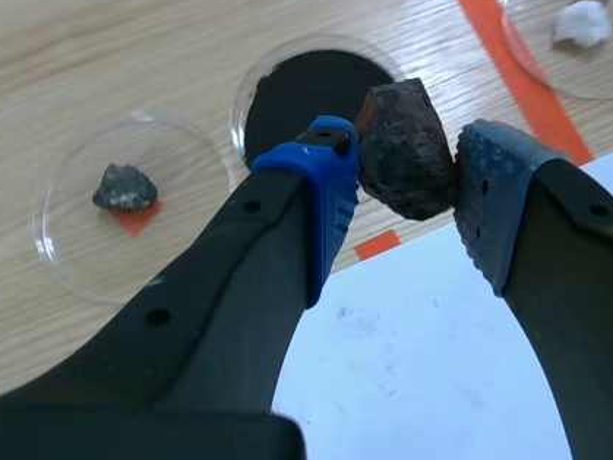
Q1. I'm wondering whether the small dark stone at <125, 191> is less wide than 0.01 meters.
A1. No

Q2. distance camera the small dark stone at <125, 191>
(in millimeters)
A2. 258 millimeters

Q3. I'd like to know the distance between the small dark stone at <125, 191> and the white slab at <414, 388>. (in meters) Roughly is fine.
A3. 0.15 meters

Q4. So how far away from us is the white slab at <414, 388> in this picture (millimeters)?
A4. 241 millimeters

